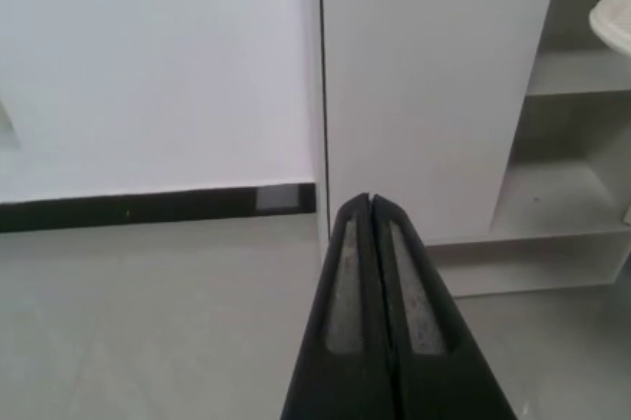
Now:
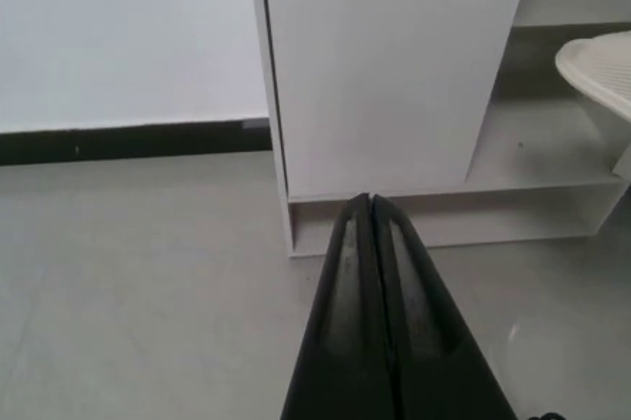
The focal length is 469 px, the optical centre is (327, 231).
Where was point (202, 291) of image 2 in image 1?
[247, 339]
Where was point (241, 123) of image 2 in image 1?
[277, 188]
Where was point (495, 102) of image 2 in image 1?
[514, 161]
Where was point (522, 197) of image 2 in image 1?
[541, 249]
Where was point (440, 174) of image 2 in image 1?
[468, 224]
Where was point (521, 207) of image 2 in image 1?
[540, 258]
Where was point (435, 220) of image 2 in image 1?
[461, 271]
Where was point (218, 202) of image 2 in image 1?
[259, 259]
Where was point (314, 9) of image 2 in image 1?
[364, 83]
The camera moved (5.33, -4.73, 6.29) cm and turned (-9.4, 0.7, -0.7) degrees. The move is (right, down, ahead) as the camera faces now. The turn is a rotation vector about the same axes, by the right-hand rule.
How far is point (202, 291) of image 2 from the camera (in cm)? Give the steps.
Same point in image 1: (247, 339)
Lens distortion: small
Corrected for the turn = (247, 339) rotated by (9.4, -0.7, 0.7) degrees = (242, 259)
Parallax in x = 242 − 202 = 40 px
Pixels from centre = 242 − 327 = -85 px
Depth = (focal length × move right − pixels from centre × move ahead) / parallax = (469 × 5.33 − (-85) × 6.29) / 40 = (2499.77 − (-534.65)) / 40 = 3034.42 / 40 = 75.9 cm
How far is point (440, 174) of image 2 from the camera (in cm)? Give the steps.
Same point in image 1: (468, 224)
Lens distortion: small
Corrected for the turn = (468, 224) rotated by (9.4, -0.7, 0.7) degrees = (464, 148)
Parallax in y = 148 − 174 = -26 px
Pixels from centre = 148 − 231 = -83 px
Depth = (focal length × move down − pixels from centre × move ahead) / parallax = (469 × (-4.73) − (-83) × 6.29) / (-26) = (-2218.37 − (-522.07)) / (-26) = -1696.3 / (-26) = 65.2 cm
